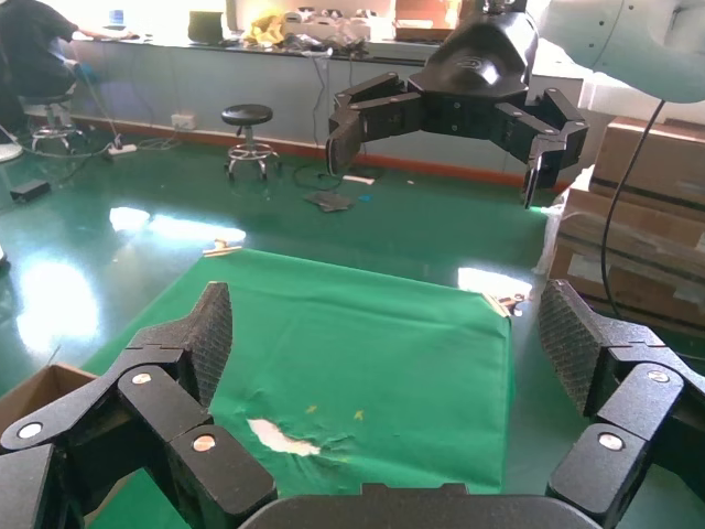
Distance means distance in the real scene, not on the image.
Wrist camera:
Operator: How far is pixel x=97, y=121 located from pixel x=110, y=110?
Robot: 0.19 m.
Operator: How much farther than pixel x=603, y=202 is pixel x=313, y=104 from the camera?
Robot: 1.51 m.
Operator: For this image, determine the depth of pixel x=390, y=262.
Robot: 2.30 m.
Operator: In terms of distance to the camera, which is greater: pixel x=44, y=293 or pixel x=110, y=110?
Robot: Pixel x=110, y=110.
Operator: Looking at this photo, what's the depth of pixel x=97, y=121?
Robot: 3.94 m.
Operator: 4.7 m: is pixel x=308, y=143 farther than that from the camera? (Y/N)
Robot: N.
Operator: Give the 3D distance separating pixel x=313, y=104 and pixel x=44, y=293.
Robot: 2.03 m.
